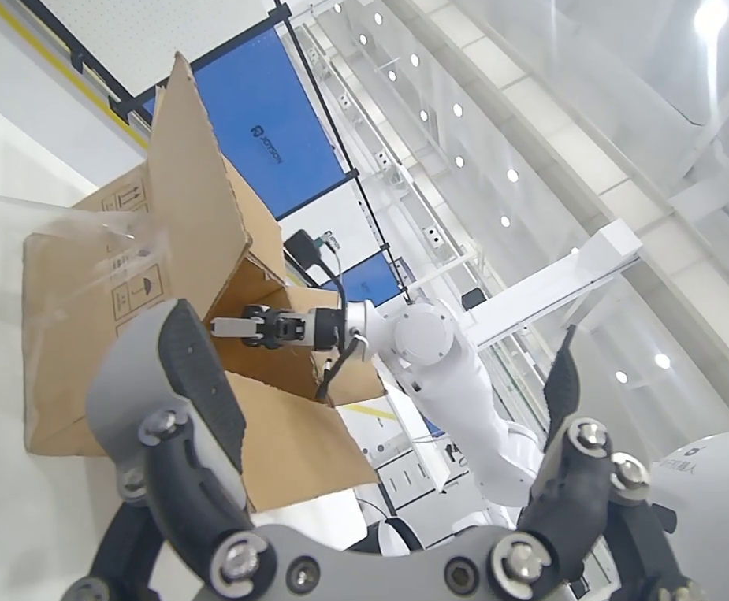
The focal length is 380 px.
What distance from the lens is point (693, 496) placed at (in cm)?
34.1

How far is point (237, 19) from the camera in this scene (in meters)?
2.191

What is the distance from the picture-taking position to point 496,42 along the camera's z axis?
5.674 meters

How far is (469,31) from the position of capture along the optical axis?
5.860m

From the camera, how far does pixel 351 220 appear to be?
4150 mm

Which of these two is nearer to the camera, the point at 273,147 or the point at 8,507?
the point at 8,507

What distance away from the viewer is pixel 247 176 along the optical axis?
124.55 inches

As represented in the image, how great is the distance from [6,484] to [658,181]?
19.684 ft

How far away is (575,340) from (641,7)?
18.311ft

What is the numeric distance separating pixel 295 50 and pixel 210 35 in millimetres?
539

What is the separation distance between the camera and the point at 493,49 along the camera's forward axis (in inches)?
223.40

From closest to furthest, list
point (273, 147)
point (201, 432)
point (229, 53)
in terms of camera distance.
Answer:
1. point (201, 432)
2. point (229, 53)
3. point (273, 147)

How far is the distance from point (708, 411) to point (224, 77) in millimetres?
6505

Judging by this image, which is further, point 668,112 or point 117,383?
point 668,112

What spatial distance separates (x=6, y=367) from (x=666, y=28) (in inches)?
220.09

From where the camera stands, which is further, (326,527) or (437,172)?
(437,172)

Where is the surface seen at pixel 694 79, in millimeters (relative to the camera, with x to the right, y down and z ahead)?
(3450, -2336, 3611)

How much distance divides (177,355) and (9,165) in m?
0.529

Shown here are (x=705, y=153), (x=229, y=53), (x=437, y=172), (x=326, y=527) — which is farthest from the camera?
(x=437, y=172)

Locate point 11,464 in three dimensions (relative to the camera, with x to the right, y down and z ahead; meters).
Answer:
(-0.276, 0.127, 0.283)

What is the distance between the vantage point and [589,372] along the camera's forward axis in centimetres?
9.6

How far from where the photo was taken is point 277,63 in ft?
8.122

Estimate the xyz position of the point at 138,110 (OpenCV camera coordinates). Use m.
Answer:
(-1.452, -1.217, 2.427)
